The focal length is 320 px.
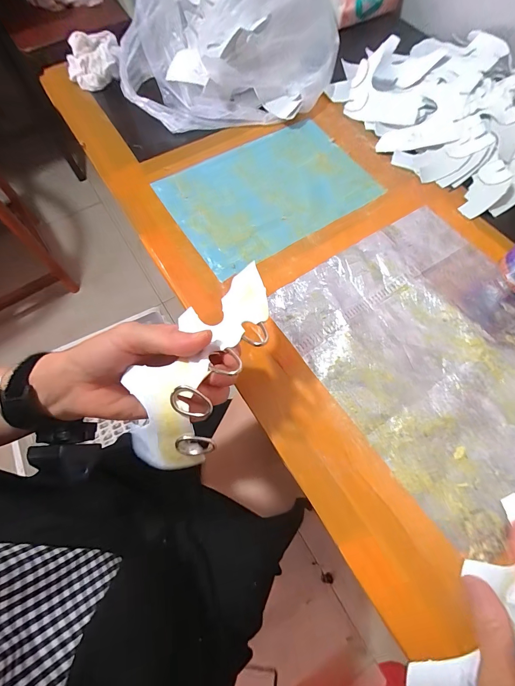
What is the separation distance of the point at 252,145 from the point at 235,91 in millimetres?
98

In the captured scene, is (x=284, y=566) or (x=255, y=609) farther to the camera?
(x=284, y=566)

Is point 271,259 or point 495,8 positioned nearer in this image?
point 271,259

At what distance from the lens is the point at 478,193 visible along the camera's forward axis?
396 millimetres

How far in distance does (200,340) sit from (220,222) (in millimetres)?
223

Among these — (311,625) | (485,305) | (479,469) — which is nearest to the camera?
(479,469)

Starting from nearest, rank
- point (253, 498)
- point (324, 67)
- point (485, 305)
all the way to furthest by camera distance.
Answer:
point (485, 305) → point (253, 498) → point (324, 67)

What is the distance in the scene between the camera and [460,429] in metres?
0.285

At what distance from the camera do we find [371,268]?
13.95 inches

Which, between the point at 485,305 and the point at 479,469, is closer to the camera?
the point at 479,469

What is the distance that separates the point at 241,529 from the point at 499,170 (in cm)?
53.6

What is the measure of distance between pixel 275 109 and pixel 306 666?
1.161 meters

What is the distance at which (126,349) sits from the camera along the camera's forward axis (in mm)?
220

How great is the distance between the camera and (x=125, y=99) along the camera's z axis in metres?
0.461

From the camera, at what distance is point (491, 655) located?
20.0 cm

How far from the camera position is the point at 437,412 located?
291 millimetres

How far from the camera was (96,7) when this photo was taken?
108.7cm

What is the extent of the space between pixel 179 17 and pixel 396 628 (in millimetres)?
745

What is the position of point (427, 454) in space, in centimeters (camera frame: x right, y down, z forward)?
(14.7, 9.6, 27.8)

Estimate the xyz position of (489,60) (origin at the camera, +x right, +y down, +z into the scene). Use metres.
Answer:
(0.307, -0.374, 0.426)

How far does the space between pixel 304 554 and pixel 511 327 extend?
0.807 meters

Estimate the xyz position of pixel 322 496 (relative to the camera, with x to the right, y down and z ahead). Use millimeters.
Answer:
(54, 127, 267)

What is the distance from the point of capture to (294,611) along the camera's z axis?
0.824 meters
